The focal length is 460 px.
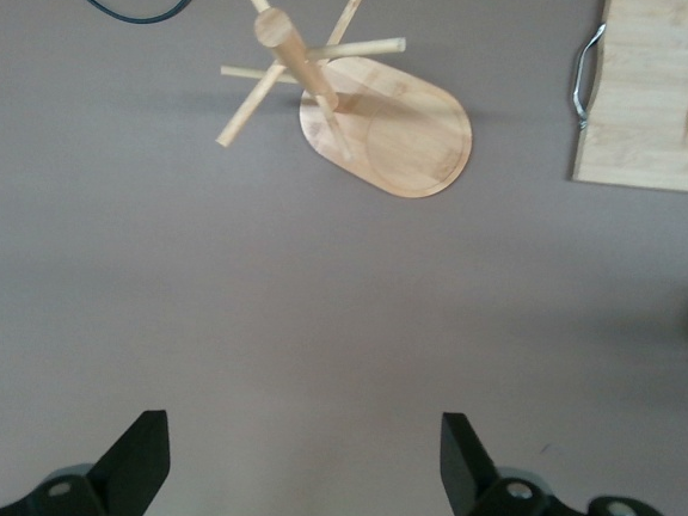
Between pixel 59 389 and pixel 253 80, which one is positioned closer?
pixel 253 80

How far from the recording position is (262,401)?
658 mm

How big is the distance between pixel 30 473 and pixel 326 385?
0.509 meters

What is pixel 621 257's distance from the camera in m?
0.582

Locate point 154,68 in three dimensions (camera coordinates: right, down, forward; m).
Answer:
(-0.248, -0.248, 0.599)

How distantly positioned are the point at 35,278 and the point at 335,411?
0.476 metres

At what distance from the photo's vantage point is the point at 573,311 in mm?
597

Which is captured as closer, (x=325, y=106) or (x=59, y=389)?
(x=325, y=106)

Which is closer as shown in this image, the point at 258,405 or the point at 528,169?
the point at 528,169

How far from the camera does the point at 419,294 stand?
61.2 cm

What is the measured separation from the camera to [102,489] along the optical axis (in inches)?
4.34

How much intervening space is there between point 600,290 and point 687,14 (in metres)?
0.321

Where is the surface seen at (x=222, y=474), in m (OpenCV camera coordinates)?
(-0.182, 0.326, 0.683)

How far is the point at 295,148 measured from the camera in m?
0.598

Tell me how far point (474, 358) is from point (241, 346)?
320 mm

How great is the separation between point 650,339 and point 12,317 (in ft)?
2.922

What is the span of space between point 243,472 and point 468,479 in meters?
0.645

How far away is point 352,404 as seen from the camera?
646 millimetres

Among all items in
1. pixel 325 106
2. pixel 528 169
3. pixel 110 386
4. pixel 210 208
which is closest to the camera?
pixel 325 106

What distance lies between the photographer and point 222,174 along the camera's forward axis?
612 mm

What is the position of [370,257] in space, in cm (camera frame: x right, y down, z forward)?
(3.5, -0.1, 61.1)

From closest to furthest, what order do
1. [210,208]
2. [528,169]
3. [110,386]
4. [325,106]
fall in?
[325,106] → [528,169] → [210,208] → [110,386]

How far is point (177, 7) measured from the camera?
0.583 metres
